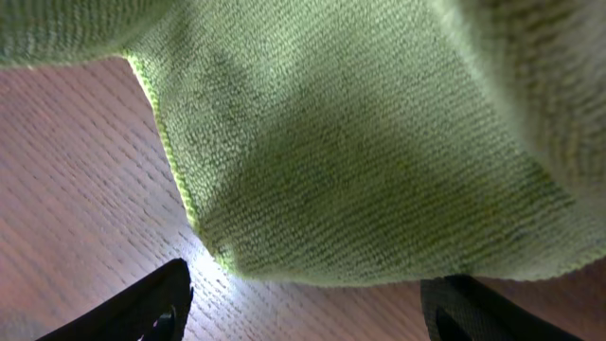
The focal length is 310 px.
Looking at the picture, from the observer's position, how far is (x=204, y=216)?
0.297 feet

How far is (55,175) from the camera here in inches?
4.77

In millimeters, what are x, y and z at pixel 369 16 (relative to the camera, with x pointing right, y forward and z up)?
(19, 84, 42)

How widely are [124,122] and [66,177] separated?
37mm

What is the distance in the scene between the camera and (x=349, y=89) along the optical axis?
0.085m

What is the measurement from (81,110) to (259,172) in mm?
77

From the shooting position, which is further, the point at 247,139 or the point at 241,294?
the point at 241,294

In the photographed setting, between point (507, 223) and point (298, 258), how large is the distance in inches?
2.11

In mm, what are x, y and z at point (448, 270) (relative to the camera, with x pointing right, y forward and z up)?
(38, 78, -26)

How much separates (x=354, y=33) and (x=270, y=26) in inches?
0.96

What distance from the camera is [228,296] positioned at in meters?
0.115

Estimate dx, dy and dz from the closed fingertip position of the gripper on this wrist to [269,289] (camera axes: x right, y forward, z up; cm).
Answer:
(-1.1, 1.6, -0.9)

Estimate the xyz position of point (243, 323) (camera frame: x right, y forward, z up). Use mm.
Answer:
(-21, 116, -59)

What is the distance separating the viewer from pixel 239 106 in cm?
9.0

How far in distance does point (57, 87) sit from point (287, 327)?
0.404 ft

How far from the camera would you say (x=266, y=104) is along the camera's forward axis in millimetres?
89

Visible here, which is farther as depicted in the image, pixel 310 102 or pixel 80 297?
pixel 80 297

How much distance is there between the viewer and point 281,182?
0.088 metres

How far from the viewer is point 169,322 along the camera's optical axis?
0.281 ft

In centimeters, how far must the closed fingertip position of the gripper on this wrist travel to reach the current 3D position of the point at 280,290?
1.9

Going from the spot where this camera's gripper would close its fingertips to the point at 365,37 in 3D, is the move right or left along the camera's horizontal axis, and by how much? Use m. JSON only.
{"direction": "right", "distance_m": 0.018}

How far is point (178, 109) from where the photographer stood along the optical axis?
93 millimetres

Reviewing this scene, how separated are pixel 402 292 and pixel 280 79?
0.257 feet

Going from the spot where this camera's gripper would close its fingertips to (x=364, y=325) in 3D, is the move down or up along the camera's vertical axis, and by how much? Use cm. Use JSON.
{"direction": "down", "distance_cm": 1.9}

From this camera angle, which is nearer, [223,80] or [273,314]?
[223,80]
